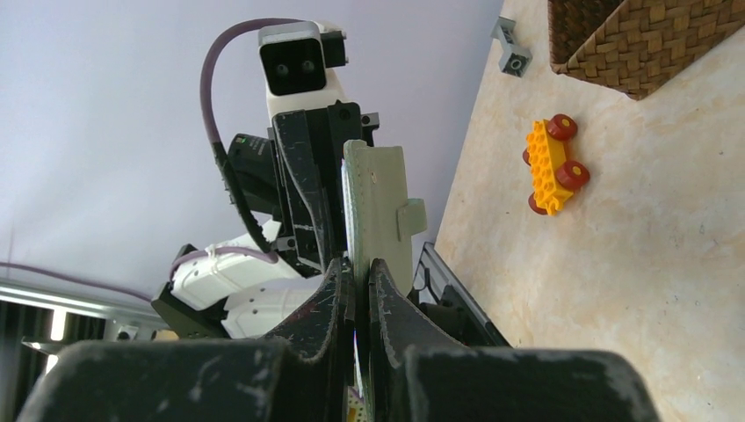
Quick one: depth of the brown woven basket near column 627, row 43?
(a) 15.4 cm
(b) 9.0 cm
(c) 26.1 cm
(c)
Could you work out how far sideways the hand needs to shift to line up with the brown woven basket?
(a) 18.2 cm left
(b) 18.2 cm right
(b)
